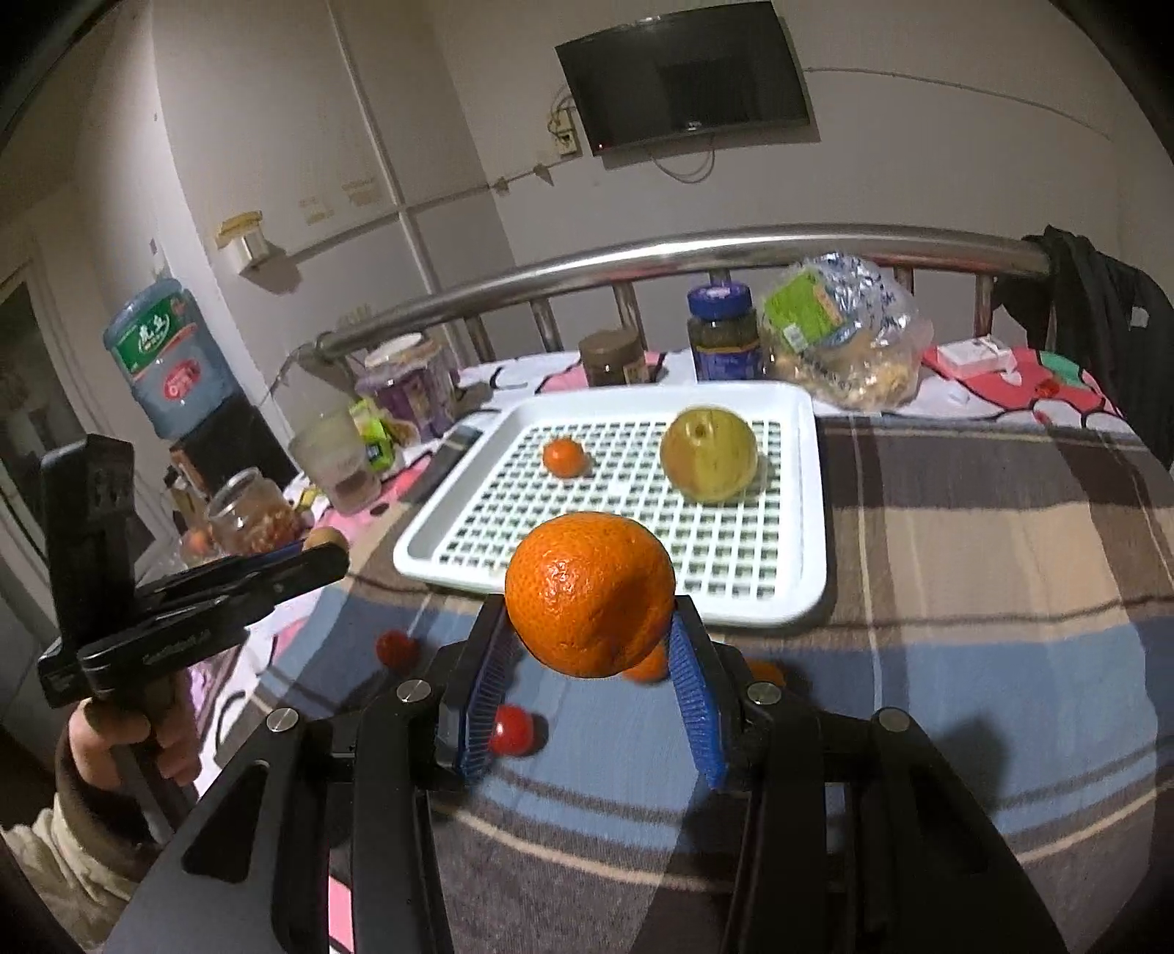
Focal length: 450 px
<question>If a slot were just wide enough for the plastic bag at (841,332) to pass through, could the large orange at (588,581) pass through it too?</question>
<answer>Yes.</answer>
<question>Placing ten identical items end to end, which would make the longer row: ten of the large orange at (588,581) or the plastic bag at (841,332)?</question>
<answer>The plastic bag.</answer>
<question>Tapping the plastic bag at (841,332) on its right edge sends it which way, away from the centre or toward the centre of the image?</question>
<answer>Toward the centre.</answer>
